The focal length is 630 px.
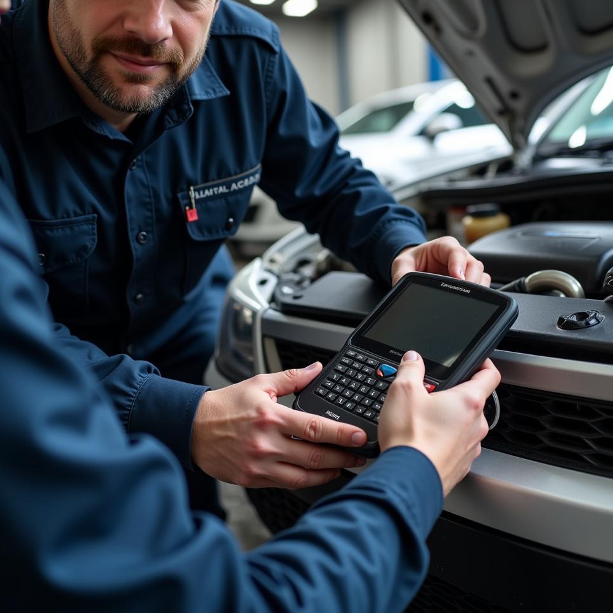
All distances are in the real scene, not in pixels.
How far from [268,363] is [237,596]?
762 mm

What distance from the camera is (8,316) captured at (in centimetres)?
38

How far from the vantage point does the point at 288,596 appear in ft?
1.52

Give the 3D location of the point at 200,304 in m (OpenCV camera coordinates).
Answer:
(-0.24, 0.00, 1.46)

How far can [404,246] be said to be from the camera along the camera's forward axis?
1090 mm

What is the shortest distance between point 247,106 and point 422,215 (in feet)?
2.34

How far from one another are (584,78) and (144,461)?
60.8 inches

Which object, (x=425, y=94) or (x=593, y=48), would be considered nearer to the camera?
(x=593, y=48)

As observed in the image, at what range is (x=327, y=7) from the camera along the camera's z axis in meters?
10.1

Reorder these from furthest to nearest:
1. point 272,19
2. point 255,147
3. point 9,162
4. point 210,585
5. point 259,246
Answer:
point 272,19
point 259,246
point 255,147
point 9,162
point 210,585

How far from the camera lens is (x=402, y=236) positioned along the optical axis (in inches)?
43.9

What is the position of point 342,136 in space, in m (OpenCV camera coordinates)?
(0.27, -1.25, 4.66)

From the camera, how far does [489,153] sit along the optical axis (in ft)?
6.64

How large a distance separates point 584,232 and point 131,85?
32.6 inches

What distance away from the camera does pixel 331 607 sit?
471 mm

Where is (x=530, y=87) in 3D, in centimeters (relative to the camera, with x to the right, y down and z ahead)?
(57, -56, 161)

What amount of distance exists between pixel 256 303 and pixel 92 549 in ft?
2.83

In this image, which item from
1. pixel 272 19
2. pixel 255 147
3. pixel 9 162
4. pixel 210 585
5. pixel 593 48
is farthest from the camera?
pixel 272 19

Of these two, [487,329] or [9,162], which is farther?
[9,162]

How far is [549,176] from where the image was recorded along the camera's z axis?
4.60 ft

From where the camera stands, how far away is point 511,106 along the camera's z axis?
167 cm

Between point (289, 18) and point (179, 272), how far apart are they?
10.4 meters
